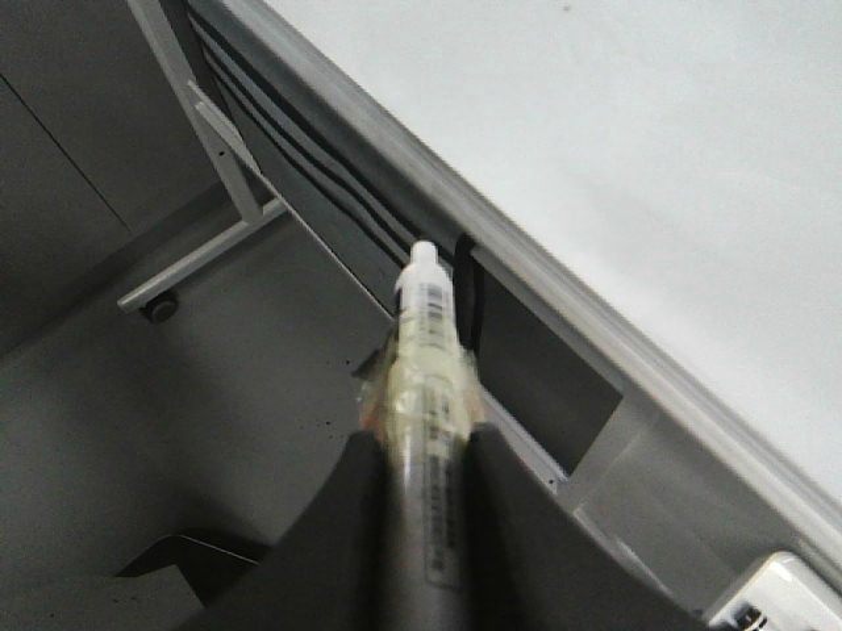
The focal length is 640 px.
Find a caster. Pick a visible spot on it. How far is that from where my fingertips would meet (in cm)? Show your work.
Where the fingertips would meet: at (430, 476), depth ≈ 11.7 cm
Caster: at (162, 308), depth ≈ 118.3 cm
Ahead = object depth − fingertip depth = 118.3 − 11.7 = 106.6 cm
Right of the fingertips ≈ -48.3 cm
Down from the fingertips ≈ -2.0 cm
Straight-line distance = √(ahead² + right² + down²) = √(106.6² + (-48.3)² + (-2.0)²) = 117.0 cm
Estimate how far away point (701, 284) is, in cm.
24.1
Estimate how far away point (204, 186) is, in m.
1.187
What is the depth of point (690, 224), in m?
0.239
